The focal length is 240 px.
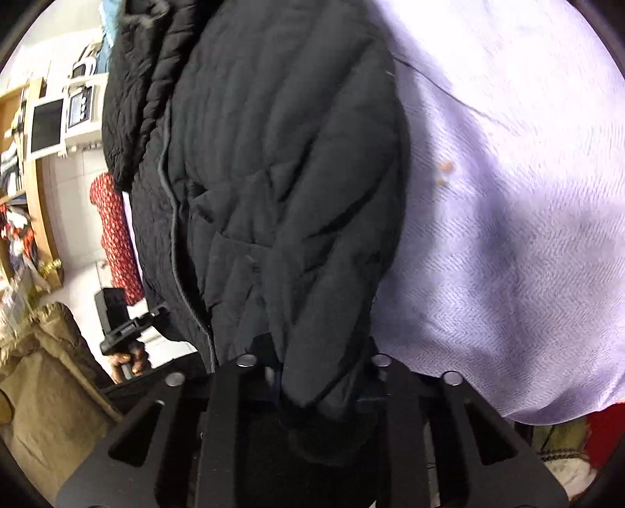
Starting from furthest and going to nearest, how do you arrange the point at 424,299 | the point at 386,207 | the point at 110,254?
the point at 110,254 → the point at 424,299 → the point at 386,207

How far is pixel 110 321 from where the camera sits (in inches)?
10.88

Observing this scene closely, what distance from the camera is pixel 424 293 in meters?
0.12

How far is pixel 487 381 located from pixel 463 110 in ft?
0.51

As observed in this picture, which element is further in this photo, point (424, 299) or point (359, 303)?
point (424, 299)

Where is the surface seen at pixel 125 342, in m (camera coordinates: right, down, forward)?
(-0.311, 0.146, 0.292)

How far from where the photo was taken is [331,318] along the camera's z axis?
3.31 inches

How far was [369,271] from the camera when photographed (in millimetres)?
86

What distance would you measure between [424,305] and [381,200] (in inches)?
2.92

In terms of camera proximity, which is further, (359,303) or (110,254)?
(110,254)

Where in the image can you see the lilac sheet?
(508, 215)

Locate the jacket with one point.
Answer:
(281, 176)

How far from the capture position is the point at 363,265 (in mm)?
85

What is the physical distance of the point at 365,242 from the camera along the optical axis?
84 millimetres

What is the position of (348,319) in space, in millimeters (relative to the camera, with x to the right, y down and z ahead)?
(13, 23, 83)

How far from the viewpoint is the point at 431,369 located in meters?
0.13

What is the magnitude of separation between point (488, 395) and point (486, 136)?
153mm

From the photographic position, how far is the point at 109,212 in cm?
56.4

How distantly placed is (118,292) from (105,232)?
0.39 metres

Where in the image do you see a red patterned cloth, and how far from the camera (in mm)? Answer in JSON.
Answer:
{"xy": [115, 234], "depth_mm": 579}
